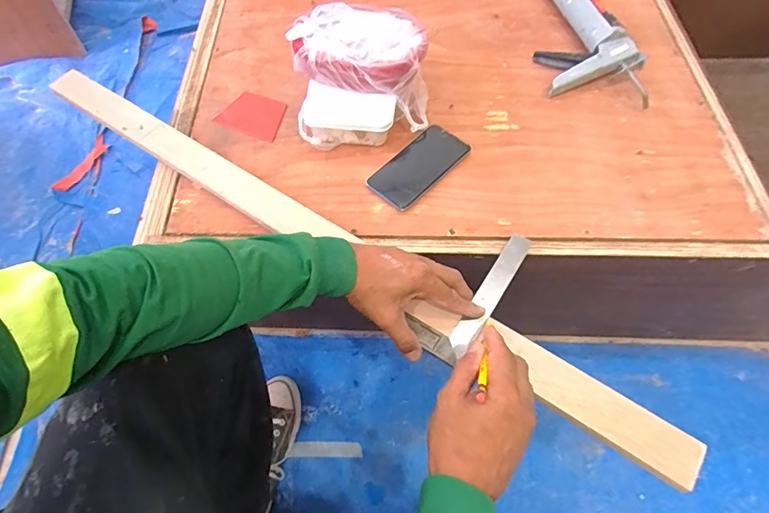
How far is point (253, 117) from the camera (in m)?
0.707
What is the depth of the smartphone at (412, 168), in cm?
64.0
